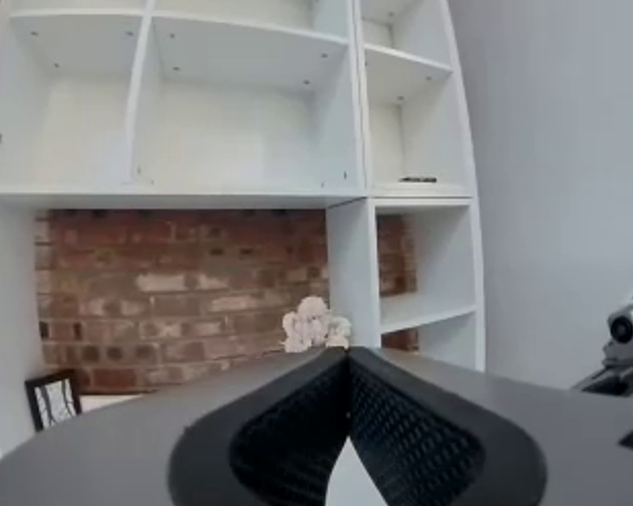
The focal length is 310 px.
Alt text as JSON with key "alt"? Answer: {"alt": "A black gripper over a grey surface, facing white shelves and a brick wall with pale flowers in front"}
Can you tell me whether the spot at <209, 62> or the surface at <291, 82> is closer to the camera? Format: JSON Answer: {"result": "spot at <209, 62>"}
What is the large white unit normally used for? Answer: Storing or displaying things
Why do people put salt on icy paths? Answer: Salt lowers the freezing point of water, which helps melt the ice.
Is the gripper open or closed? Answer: Closed at the tips
